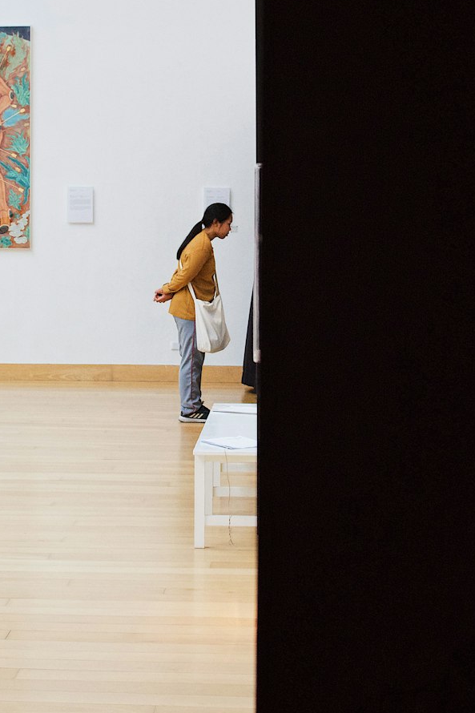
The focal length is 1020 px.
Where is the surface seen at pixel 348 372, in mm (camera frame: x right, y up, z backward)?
(79, -11, -738)

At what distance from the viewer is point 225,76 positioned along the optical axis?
27.9ft

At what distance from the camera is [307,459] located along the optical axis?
0.75m

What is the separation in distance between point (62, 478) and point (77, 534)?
102 centimetres

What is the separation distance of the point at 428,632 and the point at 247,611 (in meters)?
2.90

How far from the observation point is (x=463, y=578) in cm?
76

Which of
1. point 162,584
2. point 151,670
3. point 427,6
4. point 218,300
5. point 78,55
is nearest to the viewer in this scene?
point 427,6

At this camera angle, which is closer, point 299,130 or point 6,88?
point 299,130

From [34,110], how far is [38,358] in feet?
7.02

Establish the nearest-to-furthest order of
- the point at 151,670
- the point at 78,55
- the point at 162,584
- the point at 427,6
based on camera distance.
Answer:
the point at 427,6 < the point at 151,670 < the point at 162,584 < the point at 78,55

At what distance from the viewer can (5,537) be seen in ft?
14.5

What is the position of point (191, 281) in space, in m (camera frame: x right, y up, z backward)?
(-0.32, 0.52, -7.05)

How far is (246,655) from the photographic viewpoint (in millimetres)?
3203

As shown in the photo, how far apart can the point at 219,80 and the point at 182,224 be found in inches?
49.7

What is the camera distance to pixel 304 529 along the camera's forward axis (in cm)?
76

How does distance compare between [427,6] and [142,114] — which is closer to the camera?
[427,6]

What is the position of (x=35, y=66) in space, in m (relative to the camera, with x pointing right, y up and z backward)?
(-1.73, 2.48, -8.55)

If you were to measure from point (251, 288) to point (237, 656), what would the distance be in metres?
5.60

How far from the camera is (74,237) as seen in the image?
343 inches

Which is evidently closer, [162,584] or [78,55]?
[162,584]

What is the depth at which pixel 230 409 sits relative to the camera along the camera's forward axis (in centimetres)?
518

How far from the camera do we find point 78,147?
860 centimetres

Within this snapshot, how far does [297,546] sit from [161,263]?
26.3ft
